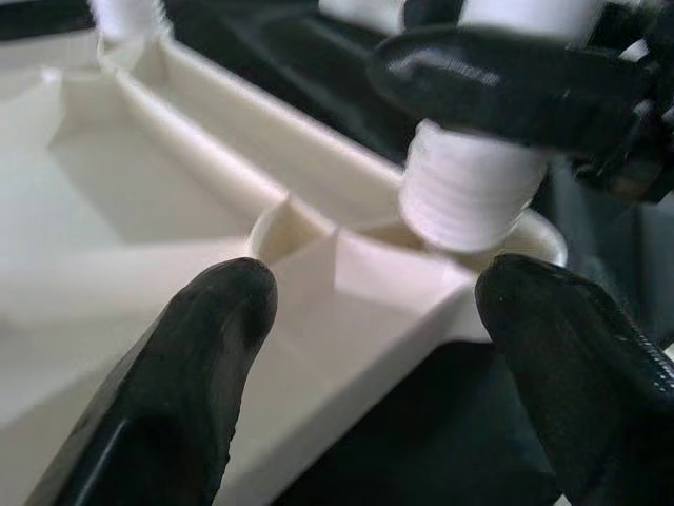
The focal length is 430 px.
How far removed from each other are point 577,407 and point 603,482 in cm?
1.0

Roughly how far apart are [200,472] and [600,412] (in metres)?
0.06

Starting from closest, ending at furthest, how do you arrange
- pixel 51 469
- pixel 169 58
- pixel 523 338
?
1. pixel 51 469
2. pixel 523 338
3. pixel 169 58

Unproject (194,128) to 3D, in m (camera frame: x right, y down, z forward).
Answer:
(-0.076, -0.064, 0.223)

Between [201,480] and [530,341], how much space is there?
59mm

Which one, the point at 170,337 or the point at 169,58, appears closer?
the point at 170,337

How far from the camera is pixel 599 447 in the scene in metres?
0.06

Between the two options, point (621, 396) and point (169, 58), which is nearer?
point (621, 396)

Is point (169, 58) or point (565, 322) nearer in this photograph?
point (565, 322)

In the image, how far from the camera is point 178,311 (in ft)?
0.23

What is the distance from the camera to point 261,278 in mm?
91

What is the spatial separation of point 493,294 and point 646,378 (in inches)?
1.39

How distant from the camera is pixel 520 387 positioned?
0.261ft

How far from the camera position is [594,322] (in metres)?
0.07

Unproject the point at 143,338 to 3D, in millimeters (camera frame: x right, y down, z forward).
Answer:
(-31, 14, 67)

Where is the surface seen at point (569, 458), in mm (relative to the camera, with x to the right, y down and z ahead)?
(36, 32, 67)

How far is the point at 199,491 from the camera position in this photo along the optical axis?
0.06 meters

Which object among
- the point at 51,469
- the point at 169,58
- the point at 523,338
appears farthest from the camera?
the point at 169,58

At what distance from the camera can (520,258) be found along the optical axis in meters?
0.09

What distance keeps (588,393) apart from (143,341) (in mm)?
68

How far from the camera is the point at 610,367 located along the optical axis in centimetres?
6.1

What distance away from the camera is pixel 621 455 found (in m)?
0.06

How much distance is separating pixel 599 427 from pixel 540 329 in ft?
0.06
